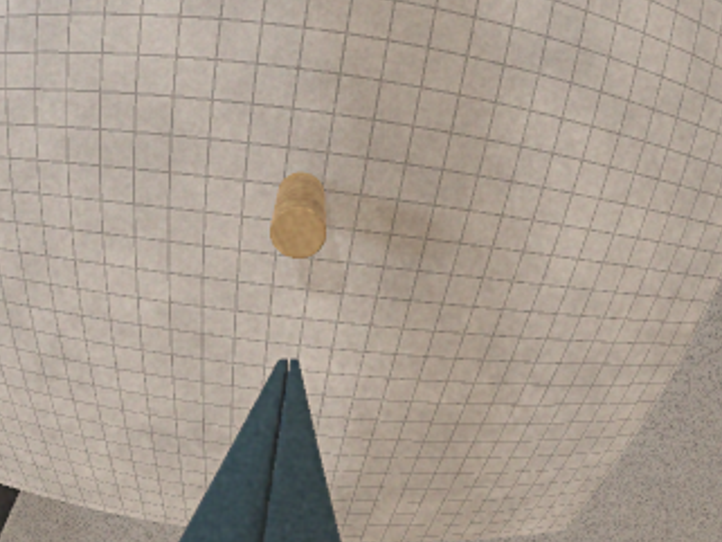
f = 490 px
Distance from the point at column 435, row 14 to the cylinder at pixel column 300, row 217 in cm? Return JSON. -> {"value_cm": 10.8}
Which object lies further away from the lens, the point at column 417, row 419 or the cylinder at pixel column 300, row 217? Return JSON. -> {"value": "point at column 417, row 419"}
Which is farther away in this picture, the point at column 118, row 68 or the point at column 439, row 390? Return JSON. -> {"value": "point at column 439, row 390"}
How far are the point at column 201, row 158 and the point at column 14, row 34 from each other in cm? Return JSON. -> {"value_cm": 11.7}
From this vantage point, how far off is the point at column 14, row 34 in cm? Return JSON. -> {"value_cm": 17.5}
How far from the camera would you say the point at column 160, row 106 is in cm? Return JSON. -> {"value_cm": 20.3}
